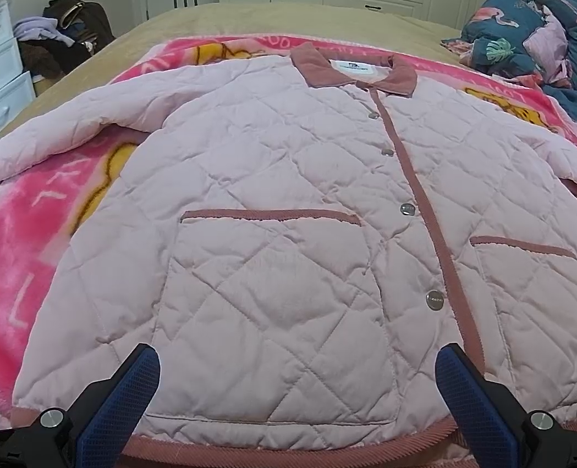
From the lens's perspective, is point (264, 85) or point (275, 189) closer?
point (275, 189)

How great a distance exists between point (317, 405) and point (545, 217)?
32.8 cm

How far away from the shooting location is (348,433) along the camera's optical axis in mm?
163

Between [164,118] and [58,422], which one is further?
[164,118]

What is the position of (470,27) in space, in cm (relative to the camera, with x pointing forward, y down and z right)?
(94.8, -78.0, 65.9)

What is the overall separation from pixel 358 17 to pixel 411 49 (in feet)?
1.604

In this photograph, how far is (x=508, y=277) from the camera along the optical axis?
236mm

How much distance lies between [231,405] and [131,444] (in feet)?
0.217

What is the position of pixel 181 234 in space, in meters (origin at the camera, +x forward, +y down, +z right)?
(0.253, 0.000, -0.083)

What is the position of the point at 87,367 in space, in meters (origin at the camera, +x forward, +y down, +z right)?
(0.161, 0.076, -0.118)

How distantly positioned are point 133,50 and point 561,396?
3.539 ft

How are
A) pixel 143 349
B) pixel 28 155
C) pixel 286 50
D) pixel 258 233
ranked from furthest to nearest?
pixel 286 50 > pixel 28 155 > pixel 258 233 > pixel 143 349

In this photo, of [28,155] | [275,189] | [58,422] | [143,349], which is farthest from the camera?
[28,155]

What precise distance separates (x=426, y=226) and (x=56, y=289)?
29.8cm

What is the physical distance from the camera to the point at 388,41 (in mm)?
959

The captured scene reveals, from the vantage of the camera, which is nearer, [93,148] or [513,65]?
[93,148]

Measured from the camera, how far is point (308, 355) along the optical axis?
186 millimetres

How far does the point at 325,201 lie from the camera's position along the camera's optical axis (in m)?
0.292

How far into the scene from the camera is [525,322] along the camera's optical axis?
0.201 m

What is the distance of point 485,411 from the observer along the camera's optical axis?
69mm

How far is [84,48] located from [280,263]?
6.165ft

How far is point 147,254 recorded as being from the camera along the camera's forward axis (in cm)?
23.6

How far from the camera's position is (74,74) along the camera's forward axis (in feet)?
2.224
